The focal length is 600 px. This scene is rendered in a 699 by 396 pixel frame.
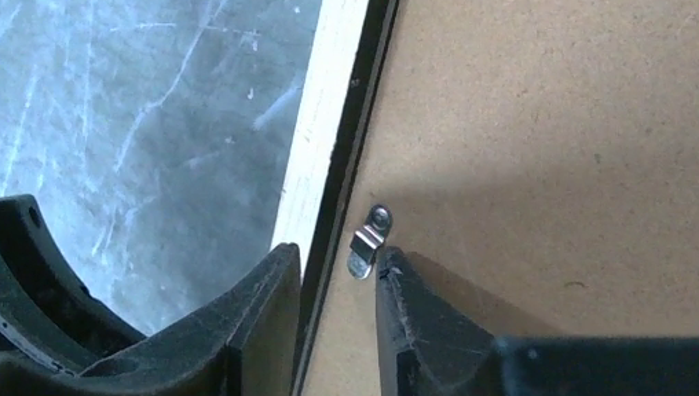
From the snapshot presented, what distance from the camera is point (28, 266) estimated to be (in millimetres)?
192

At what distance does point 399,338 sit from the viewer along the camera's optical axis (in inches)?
3.43

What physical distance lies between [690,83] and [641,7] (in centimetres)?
1.6

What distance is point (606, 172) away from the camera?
0.385ft

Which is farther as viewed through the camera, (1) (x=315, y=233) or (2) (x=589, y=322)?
(1) (x=315, y=233)

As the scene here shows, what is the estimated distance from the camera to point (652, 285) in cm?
11.5

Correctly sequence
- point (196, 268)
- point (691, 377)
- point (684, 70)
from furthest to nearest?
point (196, 268) → point (684, 70) → point (691, 377)

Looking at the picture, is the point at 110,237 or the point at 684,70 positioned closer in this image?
the point at 684,70

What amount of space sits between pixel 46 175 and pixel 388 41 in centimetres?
25.4

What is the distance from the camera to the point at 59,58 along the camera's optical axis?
29.5cm

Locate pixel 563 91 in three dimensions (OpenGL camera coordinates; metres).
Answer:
(0.044, 0.022, -0.120)

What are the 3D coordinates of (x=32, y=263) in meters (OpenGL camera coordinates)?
(-0.101, -0.021, -0.193)

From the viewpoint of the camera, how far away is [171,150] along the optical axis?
237mm

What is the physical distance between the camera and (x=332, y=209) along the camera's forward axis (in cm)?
17.1

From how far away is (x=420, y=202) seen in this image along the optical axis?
15.0 centimetres

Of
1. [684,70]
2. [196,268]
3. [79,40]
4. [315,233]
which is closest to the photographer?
[684,70]

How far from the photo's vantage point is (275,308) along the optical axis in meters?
0.111

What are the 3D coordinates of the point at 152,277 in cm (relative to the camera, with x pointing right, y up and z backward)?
(-8.6, -3.4, -26.4)

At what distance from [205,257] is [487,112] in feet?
0.452

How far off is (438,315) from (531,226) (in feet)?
0.149

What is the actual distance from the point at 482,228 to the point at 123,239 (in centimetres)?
19.3

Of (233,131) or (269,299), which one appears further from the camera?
(233,131)

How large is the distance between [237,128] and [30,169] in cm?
19.7
